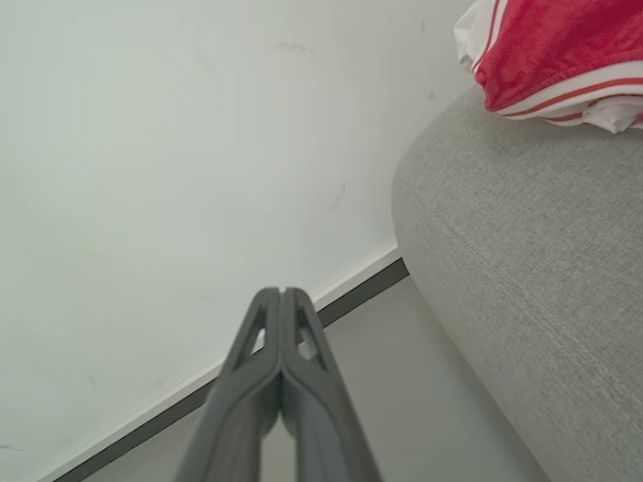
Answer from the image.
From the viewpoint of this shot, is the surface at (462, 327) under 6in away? No
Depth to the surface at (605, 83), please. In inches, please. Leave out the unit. 9.9
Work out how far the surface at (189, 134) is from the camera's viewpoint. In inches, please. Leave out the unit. 25.0
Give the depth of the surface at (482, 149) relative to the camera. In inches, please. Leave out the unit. 13.8
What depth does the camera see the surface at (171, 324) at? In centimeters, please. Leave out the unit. 77.7
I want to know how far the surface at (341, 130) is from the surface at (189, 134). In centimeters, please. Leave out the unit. 22.1
